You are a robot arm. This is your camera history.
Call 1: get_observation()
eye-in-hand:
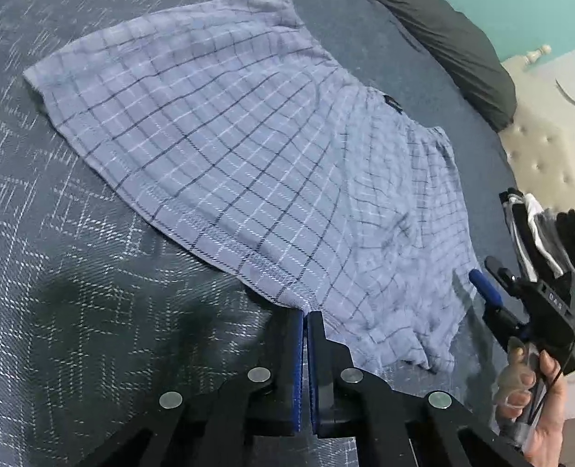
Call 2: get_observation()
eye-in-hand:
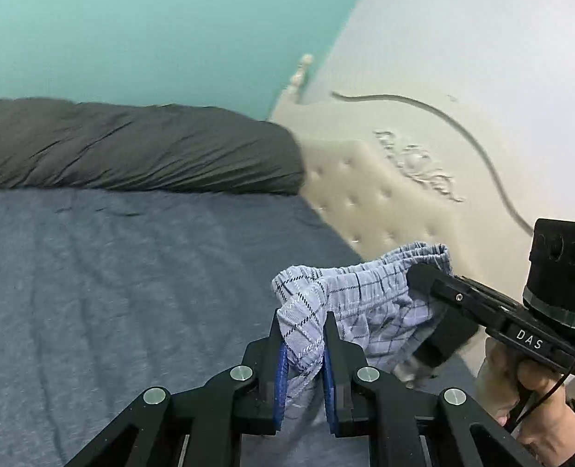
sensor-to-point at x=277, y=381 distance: 8.0 cm
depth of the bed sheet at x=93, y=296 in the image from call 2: 44.5 cm
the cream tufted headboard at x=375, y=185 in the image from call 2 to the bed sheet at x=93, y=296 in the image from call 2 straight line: 84.5 cm
